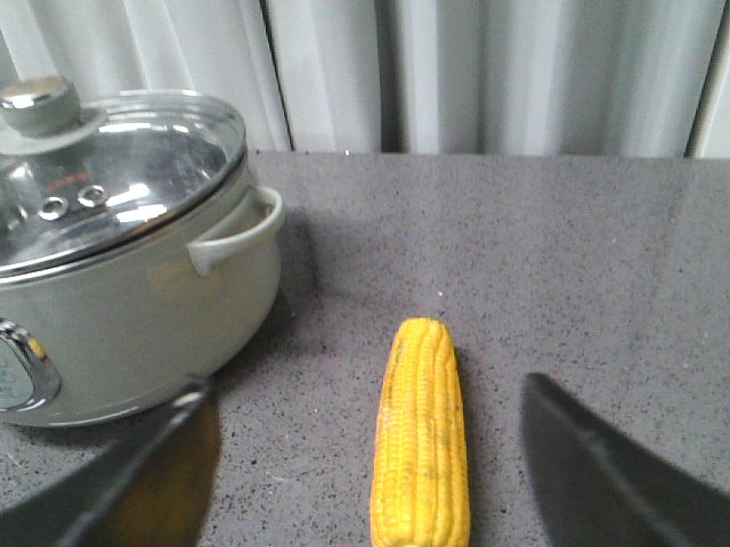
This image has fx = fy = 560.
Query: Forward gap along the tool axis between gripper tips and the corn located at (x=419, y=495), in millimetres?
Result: About 113 millimetres along the axis.
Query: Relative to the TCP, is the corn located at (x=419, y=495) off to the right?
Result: Yes
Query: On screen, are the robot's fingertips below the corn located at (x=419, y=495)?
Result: No.
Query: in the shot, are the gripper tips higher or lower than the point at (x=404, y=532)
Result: The gripper tips are higher in the shot.
